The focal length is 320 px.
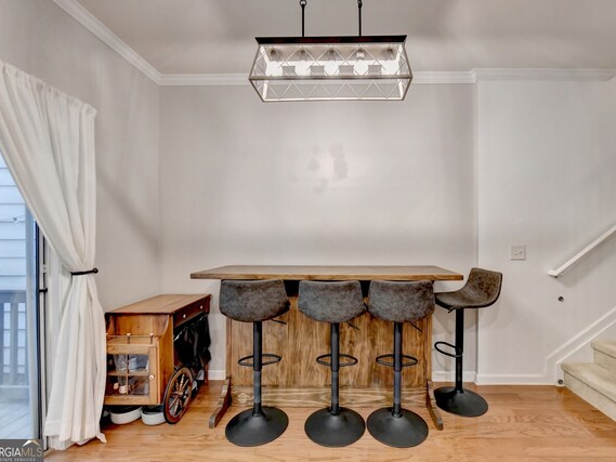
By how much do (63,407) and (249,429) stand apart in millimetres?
1073

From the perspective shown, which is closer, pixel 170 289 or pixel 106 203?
pixel 106 203

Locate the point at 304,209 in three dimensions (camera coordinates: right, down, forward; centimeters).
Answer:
(-2, -20, 289)

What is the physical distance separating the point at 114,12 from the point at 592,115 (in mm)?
3789

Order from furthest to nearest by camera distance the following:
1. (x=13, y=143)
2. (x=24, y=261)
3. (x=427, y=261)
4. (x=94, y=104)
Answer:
(x=427, y=261) → (x=94, y=104) → (x=24, y=261) → (x=13, y=143)

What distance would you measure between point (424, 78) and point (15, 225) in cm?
314

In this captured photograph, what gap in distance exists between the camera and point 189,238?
2.97m

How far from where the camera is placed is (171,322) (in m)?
2.29

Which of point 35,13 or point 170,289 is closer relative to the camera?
point 35,13

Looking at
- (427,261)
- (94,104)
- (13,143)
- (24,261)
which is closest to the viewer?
(13,143)

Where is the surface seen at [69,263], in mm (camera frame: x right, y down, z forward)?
(-1367, 188, 1883)

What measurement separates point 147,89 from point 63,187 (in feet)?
4.53

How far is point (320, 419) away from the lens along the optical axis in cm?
214

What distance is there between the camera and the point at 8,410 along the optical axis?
6.01ft

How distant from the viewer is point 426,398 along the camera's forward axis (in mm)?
2312

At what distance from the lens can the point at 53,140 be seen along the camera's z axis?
180 cm

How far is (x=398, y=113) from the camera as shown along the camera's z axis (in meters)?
2.83

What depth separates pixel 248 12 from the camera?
205cm

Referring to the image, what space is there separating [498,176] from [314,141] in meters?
1.65

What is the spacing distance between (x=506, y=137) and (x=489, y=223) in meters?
0.76

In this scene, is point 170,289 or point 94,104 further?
point 170,289

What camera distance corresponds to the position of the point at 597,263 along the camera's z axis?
8.61 ft

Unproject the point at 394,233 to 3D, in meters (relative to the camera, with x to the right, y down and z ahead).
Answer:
(0.79, 0.02, 2.83)
